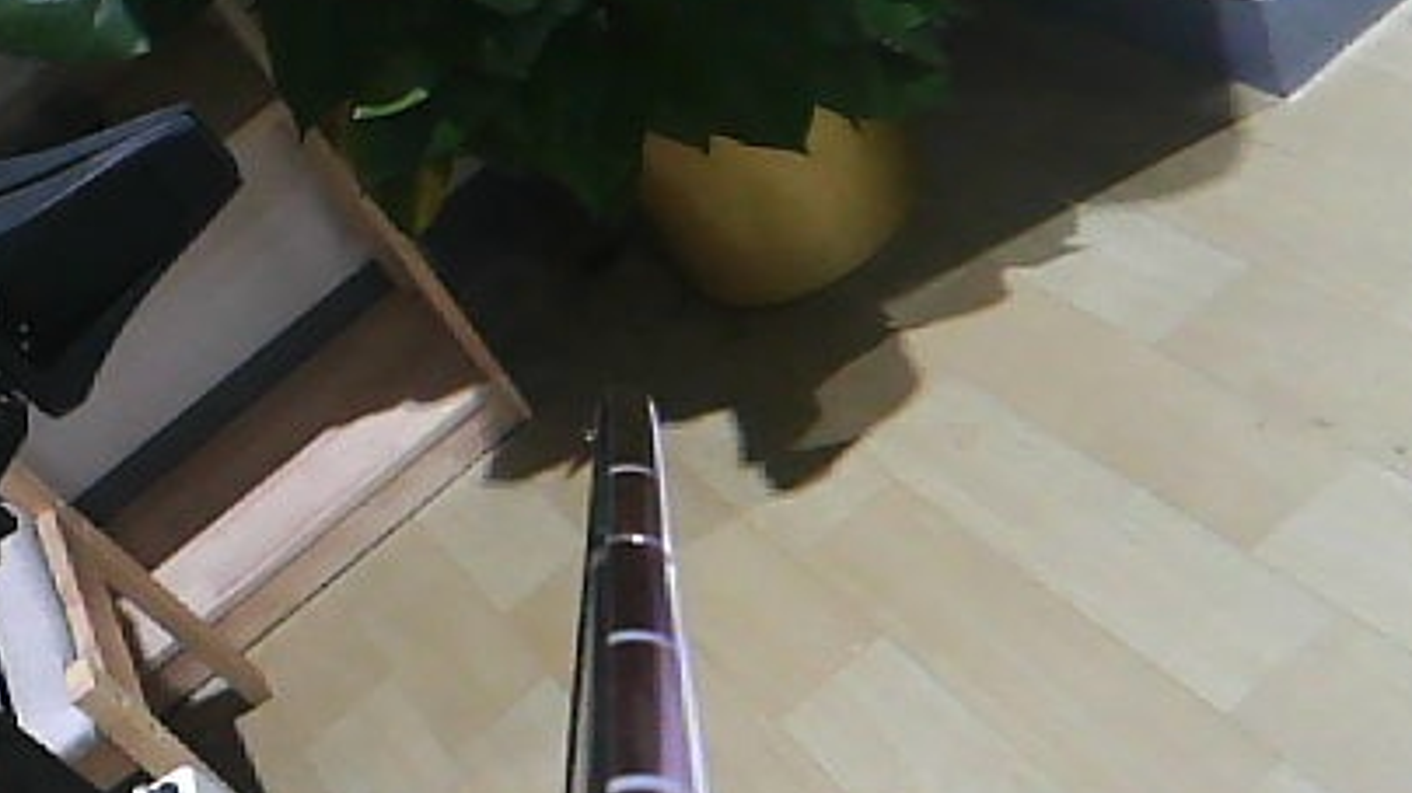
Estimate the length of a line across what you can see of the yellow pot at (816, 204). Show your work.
Physical size: about 27.6 cm
Endpoints: (656, 231), (915, 188)
Size in the image = sqrt((915 - 656)^2 + (231 - 188)^2) = 263 px
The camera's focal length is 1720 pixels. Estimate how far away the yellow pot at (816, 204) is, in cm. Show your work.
Distance from the camera = focal length * physical size / size in the image = 1720 * 27.6 / 263 = 180.5 cm
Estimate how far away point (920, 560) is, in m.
1.56
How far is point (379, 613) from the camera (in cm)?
188.1
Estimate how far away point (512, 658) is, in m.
1.74
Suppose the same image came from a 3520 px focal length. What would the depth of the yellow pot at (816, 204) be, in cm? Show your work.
Distance from the camera = focal length * physical size / size in the image = 3520 * 27.6 / 263 = 369.4 cm
